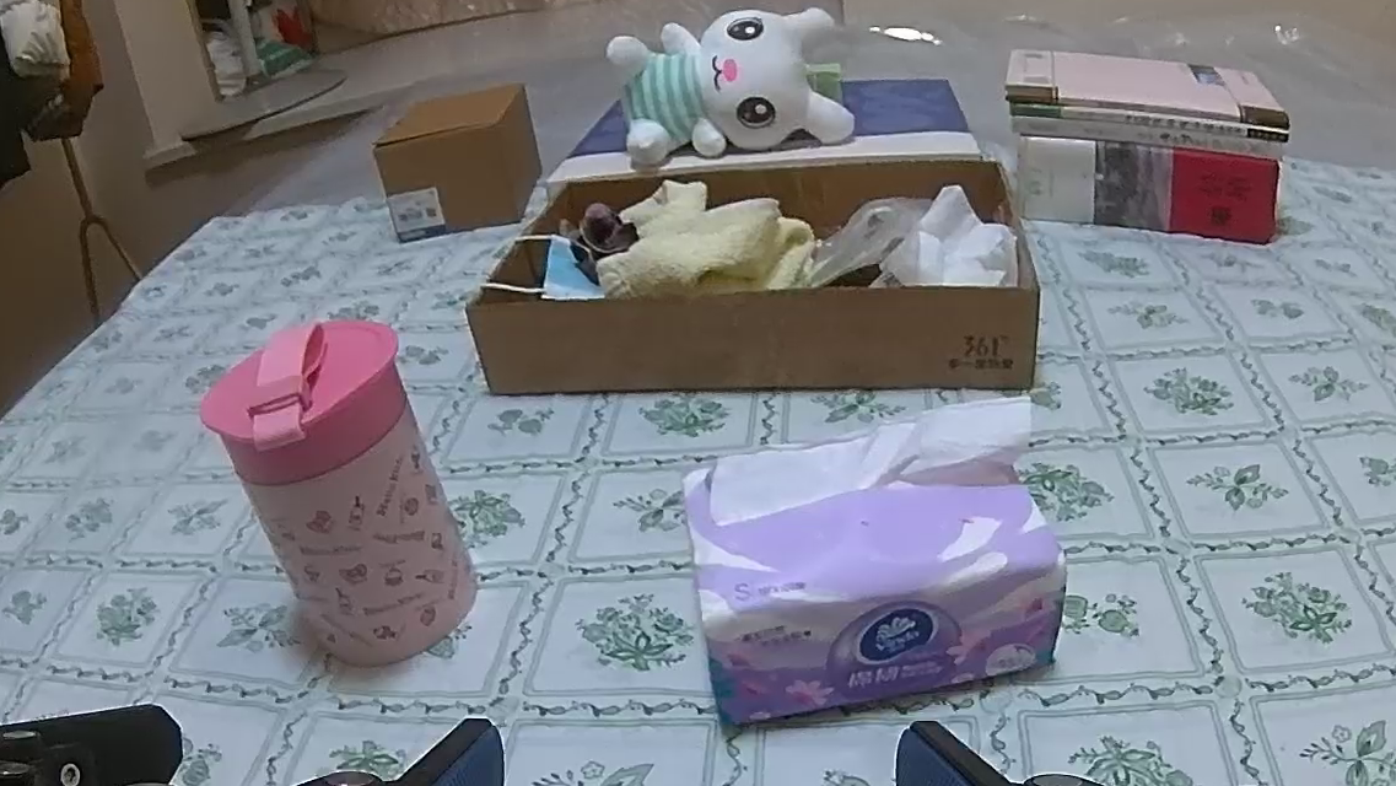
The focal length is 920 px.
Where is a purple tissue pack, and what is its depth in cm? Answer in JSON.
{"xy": [917, 580], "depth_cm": 31.3}
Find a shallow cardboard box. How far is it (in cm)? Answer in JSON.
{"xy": [766, 335], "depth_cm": 50.8}
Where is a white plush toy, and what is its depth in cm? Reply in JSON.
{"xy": [733, 86], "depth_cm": 66.6}
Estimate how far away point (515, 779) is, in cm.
34.5
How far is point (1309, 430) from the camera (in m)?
0.43
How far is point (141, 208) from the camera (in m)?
1.68
